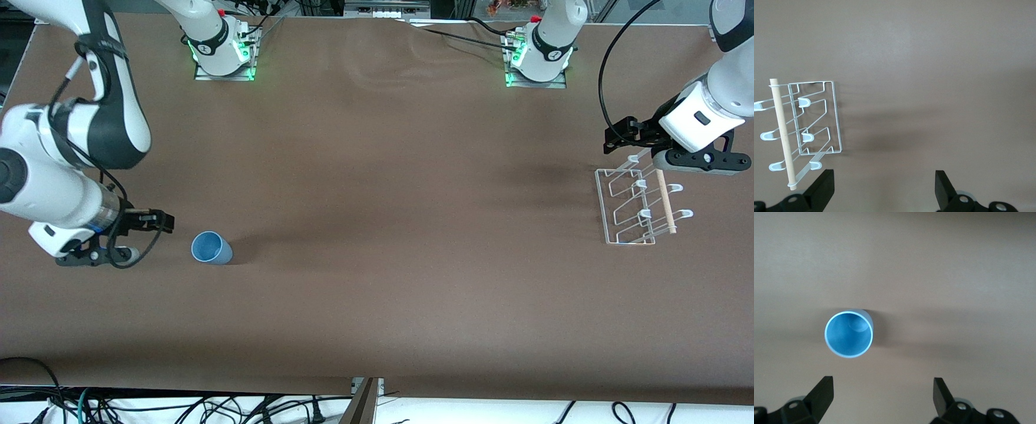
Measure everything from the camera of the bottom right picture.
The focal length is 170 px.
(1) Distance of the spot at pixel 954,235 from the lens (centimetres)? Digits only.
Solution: 35.2
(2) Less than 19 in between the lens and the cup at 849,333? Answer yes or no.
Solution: yes
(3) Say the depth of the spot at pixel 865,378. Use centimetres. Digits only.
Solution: 40.8
